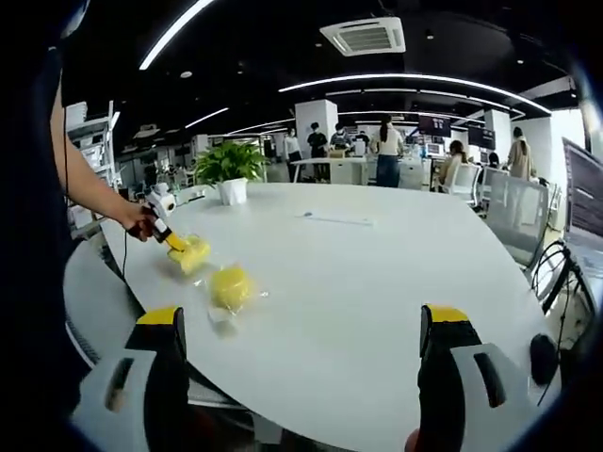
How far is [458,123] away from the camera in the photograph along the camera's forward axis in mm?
3691

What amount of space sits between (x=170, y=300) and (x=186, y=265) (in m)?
0.090

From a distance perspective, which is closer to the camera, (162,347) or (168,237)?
(162,347)

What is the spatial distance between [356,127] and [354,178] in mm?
3118

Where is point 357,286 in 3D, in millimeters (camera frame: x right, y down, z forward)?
(100, 115, 340)

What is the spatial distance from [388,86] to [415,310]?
5.146 metres

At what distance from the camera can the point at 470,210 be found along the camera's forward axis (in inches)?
26.03

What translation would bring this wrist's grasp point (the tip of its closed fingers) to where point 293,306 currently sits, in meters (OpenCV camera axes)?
(-0.026, 0.081, 0.179)

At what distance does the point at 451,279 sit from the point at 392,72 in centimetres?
397.7

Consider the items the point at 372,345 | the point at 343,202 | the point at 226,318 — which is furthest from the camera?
the point at 343,202

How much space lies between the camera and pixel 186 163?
5.055 m

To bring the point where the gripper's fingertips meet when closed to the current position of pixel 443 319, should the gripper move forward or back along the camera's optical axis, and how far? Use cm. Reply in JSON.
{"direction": "back", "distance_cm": 5.4}

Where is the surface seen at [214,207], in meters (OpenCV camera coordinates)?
(-0.463, -0.083, 0.969)

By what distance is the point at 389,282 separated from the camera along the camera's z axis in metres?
0.339

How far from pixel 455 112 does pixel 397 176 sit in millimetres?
3865

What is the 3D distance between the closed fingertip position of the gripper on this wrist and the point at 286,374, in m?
0.143

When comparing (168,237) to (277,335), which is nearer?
(277,335)

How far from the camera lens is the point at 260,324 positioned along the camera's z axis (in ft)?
0.889

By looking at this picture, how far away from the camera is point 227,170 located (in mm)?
870

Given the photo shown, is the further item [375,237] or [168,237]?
[375,237]

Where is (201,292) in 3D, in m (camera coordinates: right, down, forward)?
(-0.202, 0.138, 0.342)

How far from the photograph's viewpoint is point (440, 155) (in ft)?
8.285

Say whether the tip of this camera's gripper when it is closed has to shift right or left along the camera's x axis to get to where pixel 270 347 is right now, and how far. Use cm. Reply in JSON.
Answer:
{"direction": "left", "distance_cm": 5.4}

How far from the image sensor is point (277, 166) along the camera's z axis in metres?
5.402

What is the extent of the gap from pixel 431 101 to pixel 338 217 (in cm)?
563.5

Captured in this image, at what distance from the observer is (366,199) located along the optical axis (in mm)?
894

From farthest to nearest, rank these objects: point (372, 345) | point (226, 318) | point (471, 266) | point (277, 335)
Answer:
point (471, 266) > point (226, 318) > point (277, 335) > point (372, 345)
